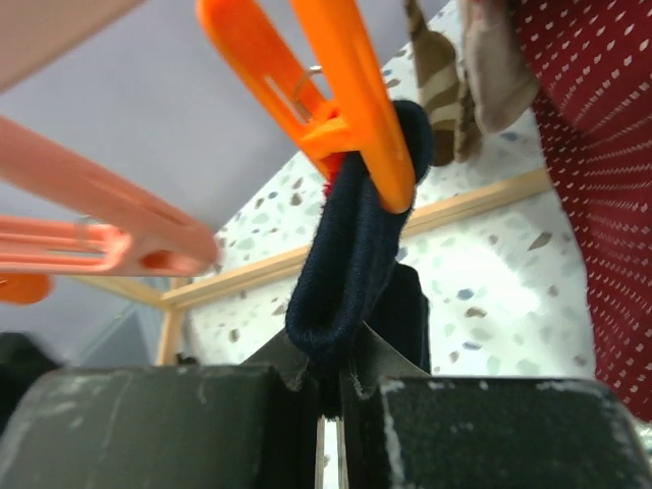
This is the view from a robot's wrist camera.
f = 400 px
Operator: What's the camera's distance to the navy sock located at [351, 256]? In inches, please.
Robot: Around 3.8 inches
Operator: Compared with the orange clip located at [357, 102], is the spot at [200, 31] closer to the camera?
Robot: No
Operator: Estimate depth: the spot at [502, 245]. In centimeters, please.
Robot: Around 41.9 centimeters
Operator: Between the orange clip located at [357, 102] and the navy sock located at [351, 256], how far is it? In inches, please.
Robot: Around 1.4 inches
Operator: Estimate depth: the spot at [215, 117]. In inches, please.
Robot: Around 22.0 inches
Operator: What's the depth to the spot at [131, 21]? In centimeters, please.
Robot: Around 44.3 centimeters
